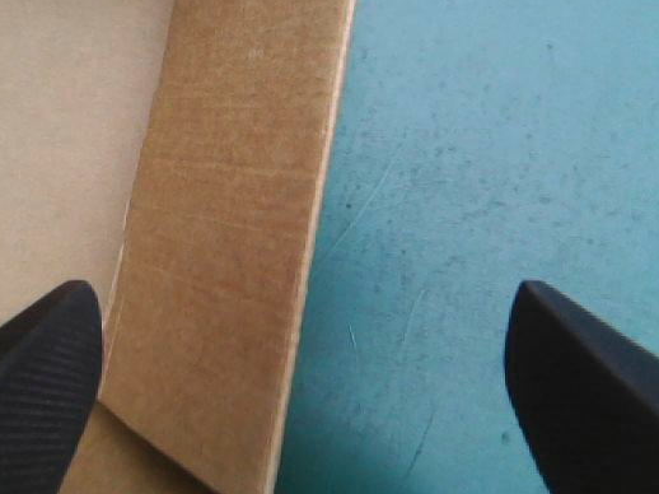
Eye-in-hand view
- L/R of the box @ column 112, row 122 w.r.t. gripper: Left.
- axial distance tip to the box: 6.7 in.
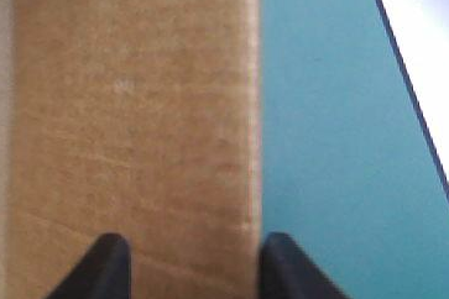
- L/R of the teal-green cover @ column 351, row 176 w.r.t. gripper: Right.
- axial distance tip to the teal-green cover: 4.0 in.
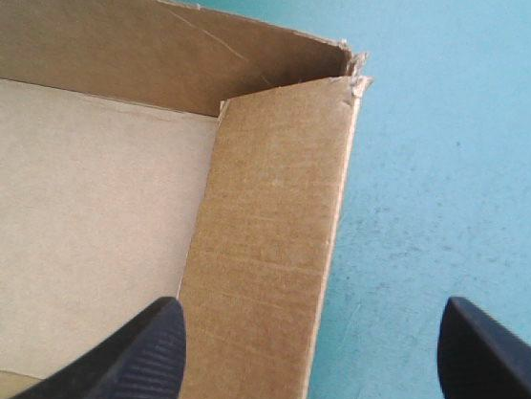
- L/R of the box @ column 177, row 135 w.r.t. gripper: Left.
- axial distance tip to the box: 7.9 in.
